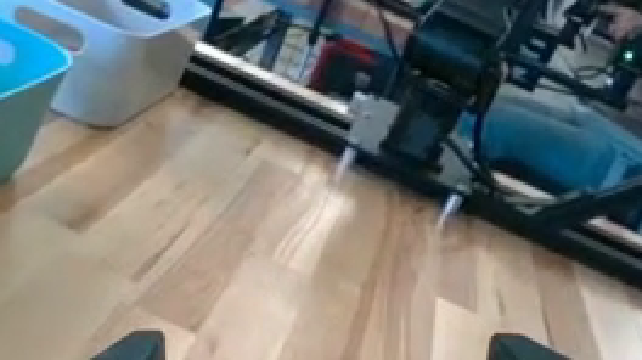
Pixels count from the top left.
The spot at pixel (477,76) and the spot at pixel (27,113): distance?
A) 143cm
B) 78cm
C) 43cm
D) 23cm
C
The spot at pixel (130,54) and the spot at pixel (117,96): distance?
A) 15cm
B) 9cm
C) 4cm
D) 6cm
C
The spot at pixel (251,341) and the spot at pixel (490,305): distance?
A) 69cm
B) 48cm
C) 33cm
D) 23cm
D
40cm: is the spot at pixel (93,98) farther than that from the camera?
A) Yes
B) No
A
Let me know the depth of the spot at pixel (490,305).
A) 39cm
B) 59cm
B
